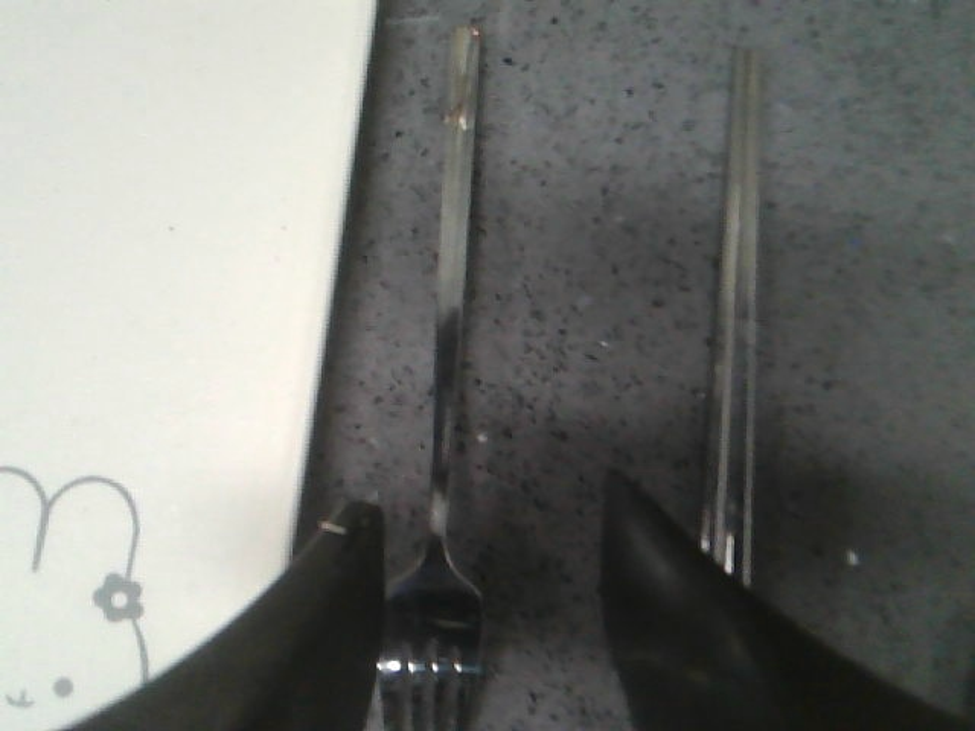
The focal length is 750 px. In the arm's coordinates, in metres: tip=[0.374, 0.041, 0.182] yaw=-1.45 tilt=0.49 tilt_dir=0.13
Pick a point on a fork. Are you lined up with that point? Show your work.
Fork: pixel (428, 666)
Where the gripper would land: (503, 513)
Gap right in the picture: about -0.018 m
Gap up in the picture: about -0.034 m
Picture right, in the arm's axes = (cos(yaw), sin(yaw)) = (cos(-1.45), sin(-1.45)) = (0.121, -0.993)
Picture up, in the arm's axes = (-sin(yaw), cos(yaw)) = (0.993, 0.121)
Move = gap right * picture right + gap up * picture up = -0.018 * (0.121, -0.993) + (-0.034) * (0.993, 0.121) = (-0.036, 0.014) m
Goal = tip + move = (0.374, 0.041) + (-0.036, 0.014) = (0.338, 0.055) m
Length of the move = sqrt((-0.036)^2 + 0.014^2) = 0.039 m
Lined up (within 0.02 m)? 0.039 >= 0.02, so no
